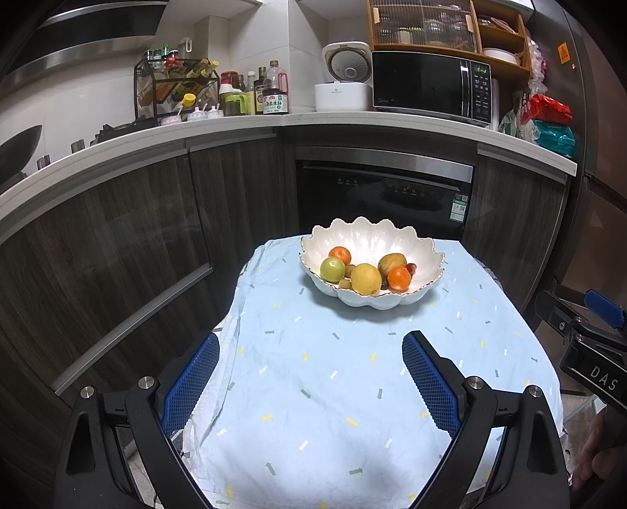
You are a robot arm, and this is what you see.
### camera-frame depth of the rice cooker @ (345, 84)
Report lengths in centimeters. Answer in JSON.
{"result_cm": 75.8}

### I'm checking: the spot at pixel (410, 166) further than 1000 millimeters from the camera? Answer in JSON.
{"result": false}

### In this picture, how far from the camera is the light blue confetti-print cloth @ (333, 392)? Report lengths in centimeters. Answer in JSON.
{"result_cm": 27.4}

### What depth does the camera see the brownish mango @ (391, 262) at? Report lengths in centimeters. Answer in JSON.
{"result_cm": 45.6}

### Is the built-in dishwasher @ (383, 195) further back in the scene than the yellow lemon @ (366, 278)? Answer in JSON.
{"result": true}

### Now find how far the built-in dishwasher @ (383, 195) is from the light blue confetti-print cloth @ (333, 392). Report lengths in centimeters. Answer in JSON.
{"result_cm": 61.0}

